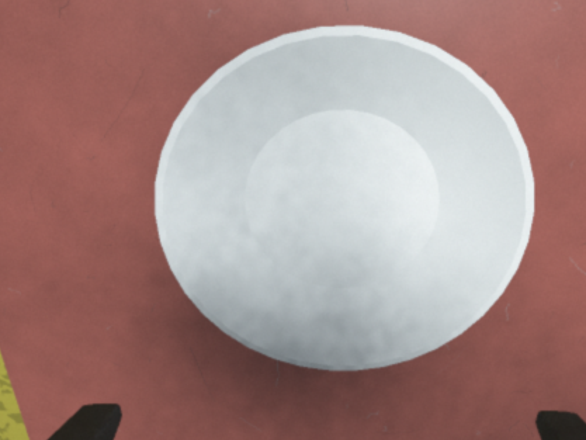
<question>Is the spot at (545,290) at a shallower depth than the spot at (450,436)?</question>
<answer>Yes</answer>
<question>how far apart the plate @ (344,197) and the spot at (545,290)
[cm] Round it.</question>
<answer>11 centimetres</answer>
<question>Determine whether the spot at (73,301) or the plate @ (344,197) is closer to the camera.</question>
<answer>The plate @ (344,197)</answer>
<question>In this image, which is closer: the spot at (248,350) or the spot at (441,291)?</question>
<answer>The spot at (441,291)</answer>
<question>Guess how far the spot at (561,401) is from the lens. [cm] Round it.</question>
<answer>28 centimetres</answer>
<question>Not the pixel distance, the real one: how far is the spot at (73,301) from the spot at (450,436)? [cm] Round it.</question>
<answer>22 centimetres</answer>
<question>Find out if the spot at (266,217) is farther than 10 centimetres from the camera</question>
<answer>Yes</answer>
